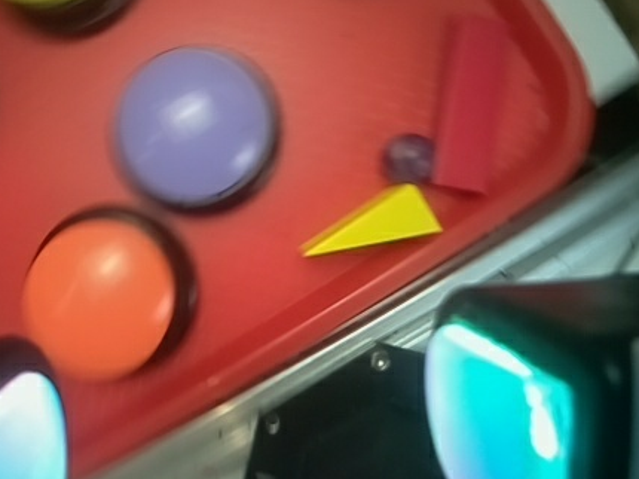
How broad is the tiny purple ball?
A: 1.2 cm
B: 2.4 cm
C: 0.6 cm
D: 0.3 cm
B
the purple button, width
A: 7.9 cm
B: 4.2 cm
A
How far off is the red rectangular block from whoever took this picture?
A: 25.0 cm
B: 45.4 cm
A
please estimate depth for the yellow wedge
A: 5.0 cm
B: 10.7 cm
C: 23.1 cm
C
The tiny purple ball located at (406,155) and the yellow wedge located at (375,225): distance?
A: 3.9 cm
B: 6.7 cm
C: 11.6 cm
A
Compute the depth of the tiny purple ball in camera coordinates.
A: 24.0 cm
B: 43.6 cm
A
